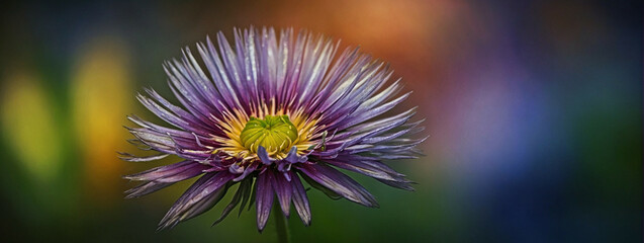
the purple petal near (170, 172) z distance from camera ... 0.17 metres
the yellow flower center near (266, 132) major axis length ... 0.02 metres
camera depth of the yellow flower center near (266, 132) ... 0.19 metres
